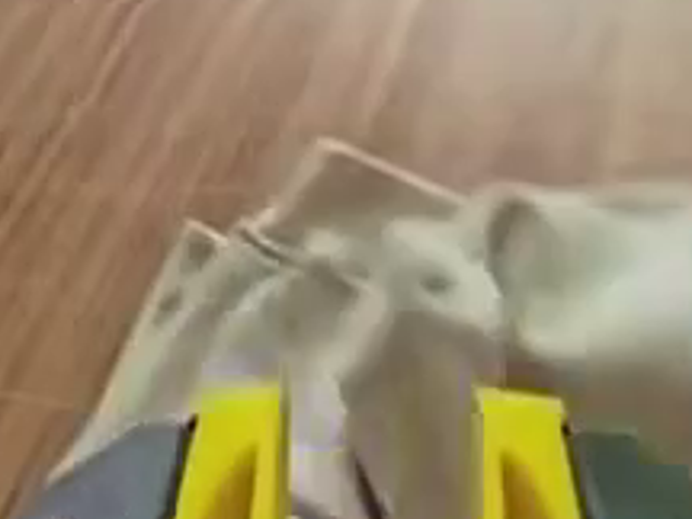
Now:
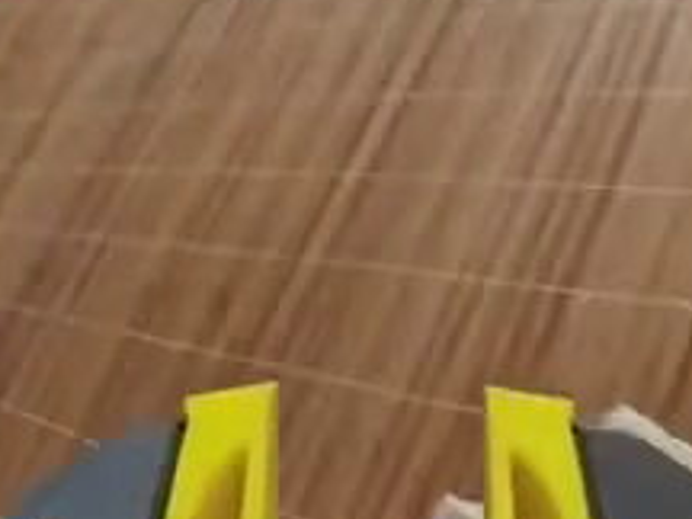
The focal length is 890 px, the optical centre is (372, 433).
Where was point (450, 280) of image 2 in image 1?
[176, 120]
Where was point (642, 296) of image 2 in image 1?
[325, 117]
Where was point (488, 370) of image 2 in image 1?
[203, 172]
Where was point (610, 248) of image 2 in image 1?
[302, 90]
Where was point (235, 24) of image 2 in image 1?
out of view
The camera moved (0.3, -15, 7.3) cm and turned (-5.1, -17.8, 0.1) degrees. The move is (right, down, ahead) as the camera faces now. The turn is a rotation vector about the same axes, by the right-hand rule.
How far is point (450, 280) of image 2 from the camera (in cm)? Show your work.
Match in image 1: (176, 120)
Lens distortion: too large to triangulate
Estimated depth ≈ 39.9 cm
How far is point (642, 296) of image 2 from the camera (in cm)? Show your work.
Match in image 1: (325, 117)
Lens distortion: too large to triangulate
Estimated depth ≈ 34.8 cm
